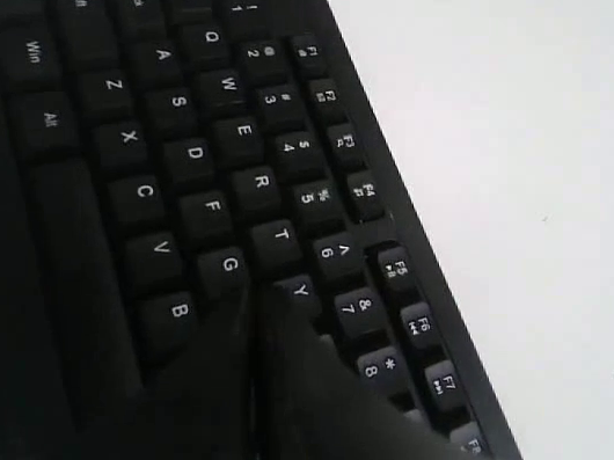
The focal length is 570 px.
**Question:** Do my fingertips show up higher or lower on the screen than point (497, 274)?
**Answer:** lower

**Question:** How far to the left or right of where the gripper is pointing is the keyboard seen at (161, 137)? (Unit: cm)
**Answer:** 2.8 cm to the left

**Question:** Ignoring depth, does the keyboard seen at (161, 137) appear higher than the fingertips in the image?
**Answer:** yes

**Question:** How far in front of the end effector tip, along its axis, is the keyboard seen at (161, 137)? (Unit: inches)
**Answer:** around 3.0 in

